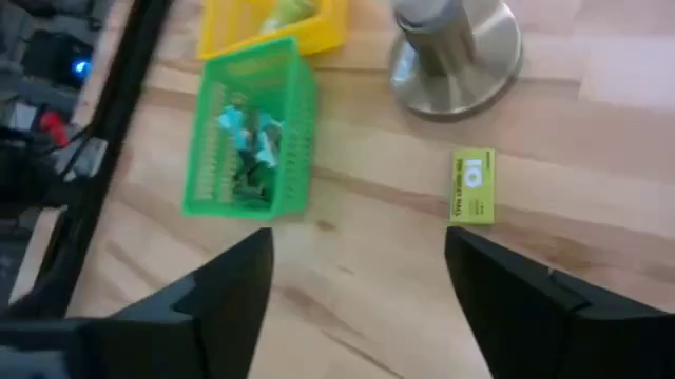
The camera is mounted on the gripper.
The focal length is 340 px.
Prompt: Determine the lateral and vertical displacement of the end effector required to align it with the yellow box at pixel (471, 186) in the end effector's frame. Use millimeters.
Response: 82 mm right / 25 mm down

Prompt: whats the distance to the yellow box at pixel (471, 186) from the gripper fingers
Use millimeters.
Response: approx 150 mm

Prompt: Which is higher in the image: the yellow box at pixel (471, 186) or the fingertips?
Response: the yellow box at pixel (471, 186)

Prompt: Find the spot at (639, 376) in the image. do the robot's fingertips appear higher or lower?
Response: higher

